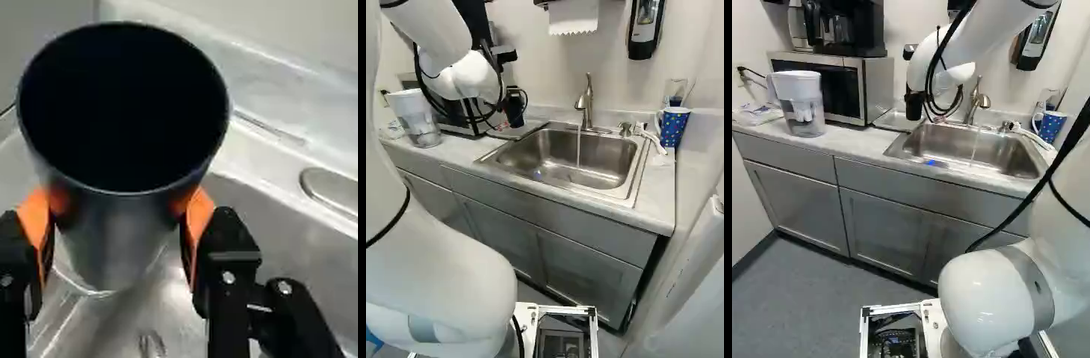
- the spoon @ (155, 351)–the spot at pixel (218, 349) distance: 424 millimetres
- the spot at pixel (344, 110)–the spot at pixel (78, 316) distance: 396 millimetres
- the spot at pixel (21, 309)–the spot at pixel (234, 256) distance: 77 millimetres
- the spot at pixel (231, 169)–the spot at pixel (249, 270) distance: 312 millimetres
